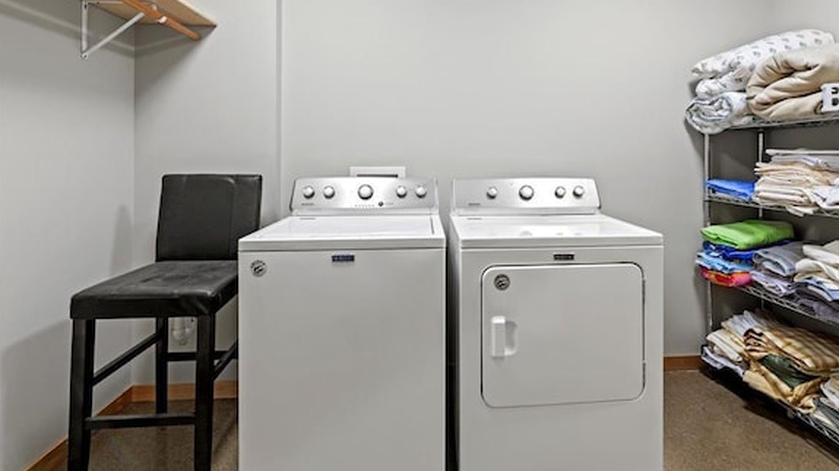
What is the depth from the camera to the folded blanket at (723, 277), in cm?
233.6
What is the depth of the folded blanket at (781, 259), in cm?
218.2
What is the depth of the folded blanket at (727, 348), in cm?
243.6
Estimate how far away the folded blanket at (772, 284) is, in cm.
213.7
